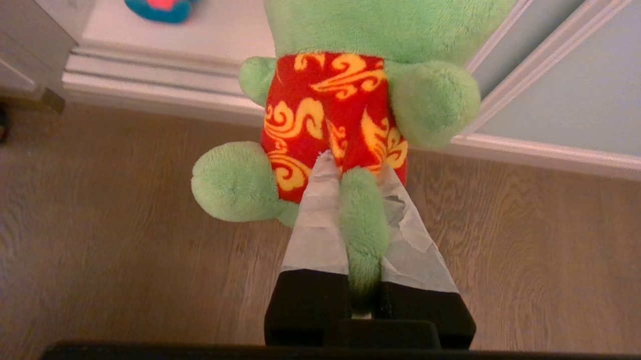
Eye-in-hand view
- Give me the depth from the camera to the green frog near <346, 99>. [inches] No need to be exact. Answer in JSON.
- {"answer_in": 5}
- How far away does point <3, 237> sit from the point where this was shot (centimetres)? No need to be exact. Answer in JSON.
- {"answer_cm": 63}
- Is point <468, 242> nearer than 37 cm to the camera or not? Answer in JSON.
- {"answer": false}
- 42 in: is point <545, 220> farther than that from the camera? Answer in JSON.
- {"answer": false}
